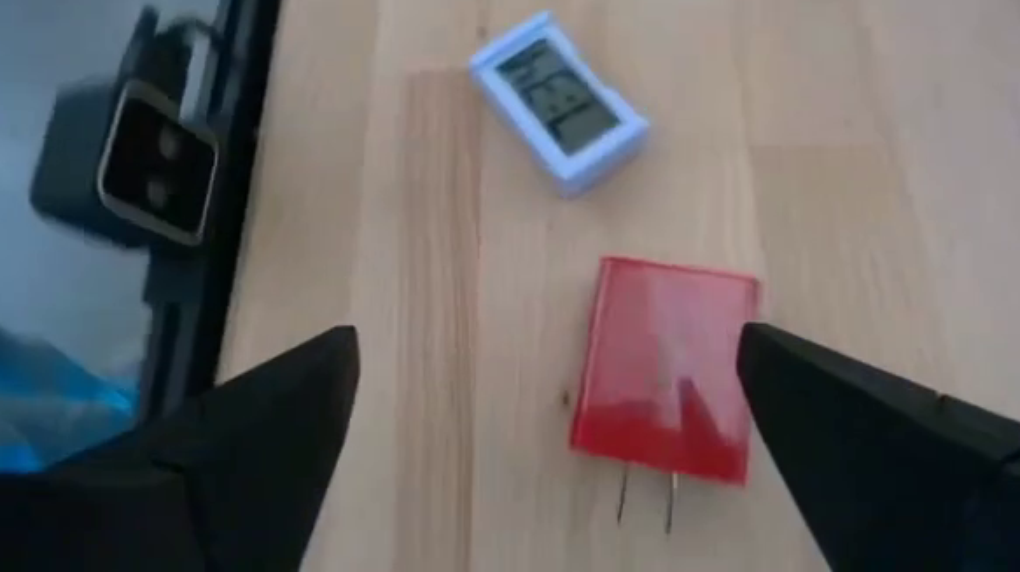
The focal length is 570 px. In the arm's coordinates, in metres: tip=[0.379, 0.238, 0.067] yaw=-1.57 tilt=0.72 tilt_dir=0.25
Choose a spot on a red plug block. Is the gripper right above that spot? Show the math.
Red plug block: pixel (670, 362)
Spot straight below the gripper: (579, 382)
Offset right in the image ≈ 0.024 m
Offset up in the image ≈ 0.005 m
Image right, in the arm's axes = (cos(yaw), sin(yaw)) = (cos(-1.57), sin(-1.57)) = (0.001, -1.000)
Image up, in the arm's axes = (-sin(yaw), cos(yaw)) = (1.000, 0.001)
Move = offset right · image right + offset up · image up = 0.024 · (0.001, -1.000) + 0.005 · (1.000, 0.001) = (0.005, -0.024) m
Goal = tip + move = (0.379, 0.238) + (0.005, -0.024) = (0.384, 0.214) m
Length of the move = √(0.005² + (-0.024)²) = 0.025 m
Lined up (within 0.02 m)? 0.025 ≥ 0.02, so no
